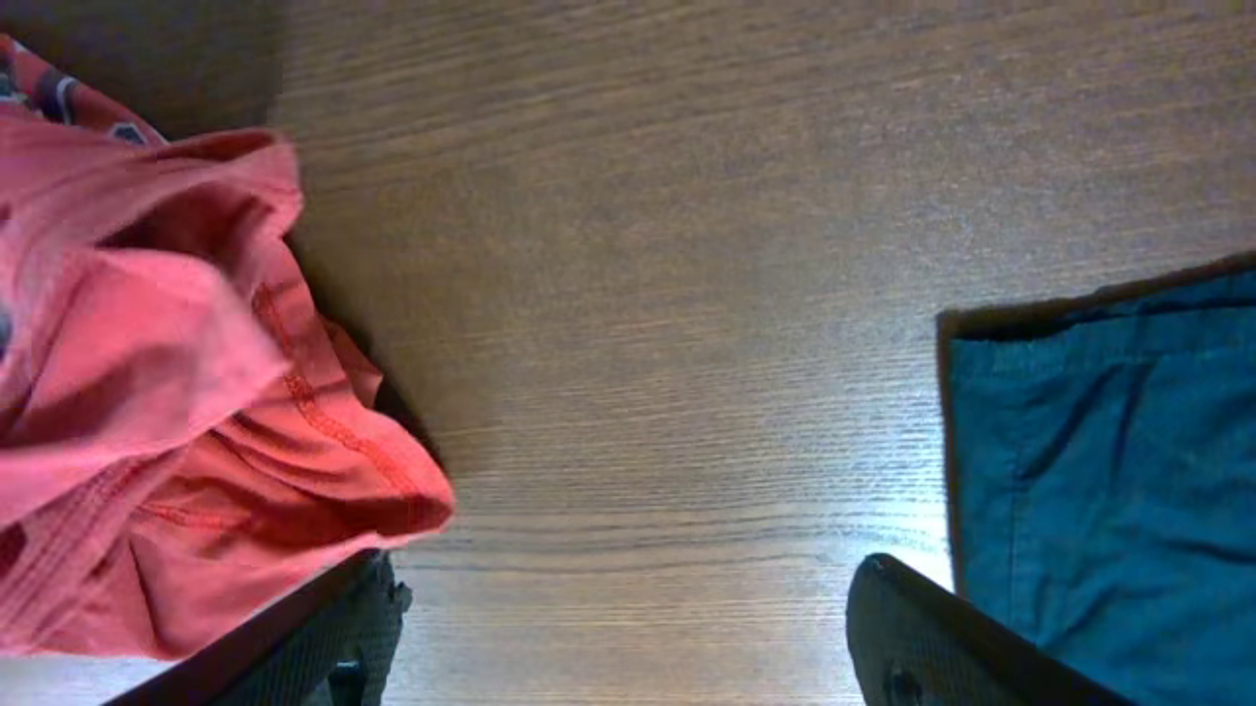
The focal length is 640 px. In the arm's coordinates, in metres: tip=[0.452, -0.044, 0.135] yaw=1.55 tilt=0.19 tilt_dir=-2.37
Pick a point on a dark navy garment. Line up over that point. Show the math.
Dark navy garment: pixel (1105, 403)
Going straight down, the gripper lands at: (679, 334)
Error right in the image ≈ 0.141 m
Error up in the image ≈ -0.015 m
Image right, in the arm's axes = (cos(yaw), sin(yaw)) = (cos(1.55), sin(1.55)) = (0.021, 1.000)
Image up, in the arm's axes = (-sin(yaw), cos(yaw)) = (-1.000, 0.021)
Move = error right * image right + error up * image up = 0.141 * (0.021, 1.000) + (-0.015) * (-1.000, 0.021) = (0.018, 0.141) m
New position = tip + move = (0.452, -0.044) + (0.018, 0.141) = (0.470, 0.097) m
Distance to move = sqrt(0.018^2 + 0.141^2) = 0.142 m
Lined up to begin with (within 0.02 m)? 0.142 >= 0.02, so no
